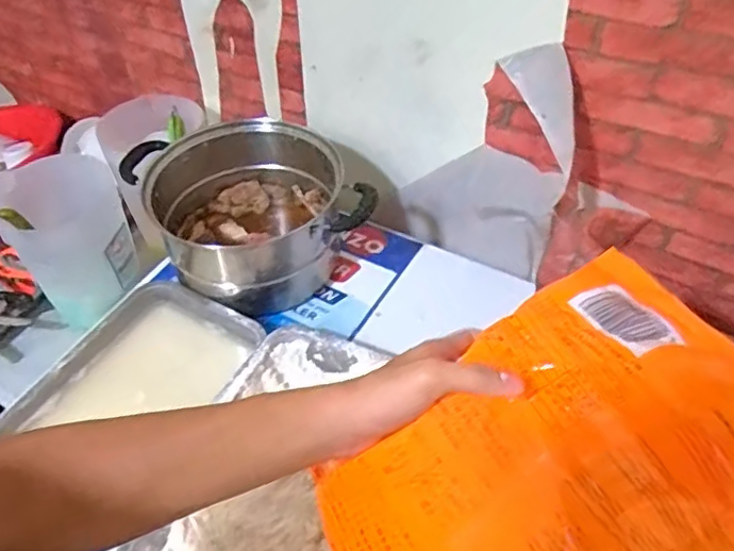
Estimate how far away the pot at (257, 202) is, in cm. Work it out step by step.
Edge pixels: (128, 185), (373, 186)
True span: about 32.9 cm
Apparent span = sqrt((373 - 128)^2 + (186 - 185)^2) = 245 px
Focal length: about 610 px
Depth = focal length * true span / apparent span = 610 * 32.9 / 245 = 81.9 cm
